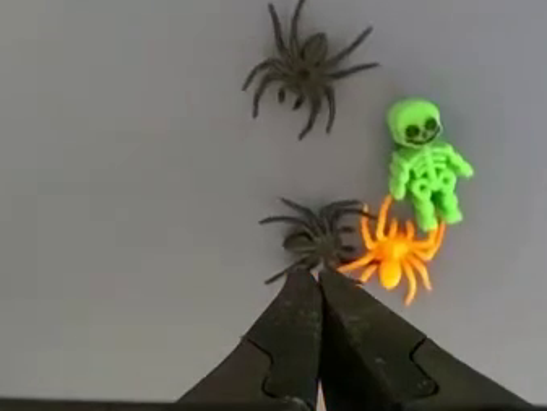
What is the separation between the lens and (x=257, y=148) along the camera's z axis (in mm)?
145

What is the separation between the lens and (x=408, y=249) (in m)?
0.153

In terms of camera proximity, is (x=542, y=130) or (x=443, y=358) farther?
(x=542, y=130)

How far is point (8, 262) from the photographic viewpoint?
0.153 meters

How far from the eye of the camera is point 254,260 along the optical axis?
15.5cm

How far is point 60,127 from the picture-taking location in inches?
5.54

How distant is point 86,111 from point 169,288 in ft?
0.186

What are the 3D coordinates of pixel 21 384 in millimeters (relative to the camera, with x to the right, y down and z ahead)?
(-82, 58, 166)

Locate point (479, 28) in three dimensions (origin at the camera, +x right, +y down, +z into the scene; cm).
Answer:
(5.3, -4.5, 13.7)

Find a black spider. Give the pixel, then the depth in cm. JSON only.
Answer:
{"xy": [305, 231], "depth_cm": 15.2}

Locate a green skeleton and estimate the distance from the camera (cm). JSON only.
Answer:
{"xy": [426, 163], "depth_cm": 13.9}

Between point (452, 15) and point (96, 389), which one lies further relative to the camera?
point (96, 389)

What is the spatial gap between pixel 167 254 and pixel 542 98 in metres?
0.112

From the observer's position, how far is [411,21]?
0.136m

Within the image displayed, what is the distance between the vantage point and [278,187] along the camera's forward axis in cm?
14.8

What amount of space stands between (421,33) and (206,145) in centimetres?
6.3

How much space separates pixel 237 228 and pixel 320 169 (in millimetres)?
29

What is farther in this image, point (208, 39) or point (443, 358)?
point (208, 39)

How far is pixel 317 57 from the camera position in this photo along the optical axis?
136mm

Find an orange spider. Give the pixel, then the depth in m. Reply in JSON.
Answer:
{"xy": [395, 249], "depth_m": 0.152}
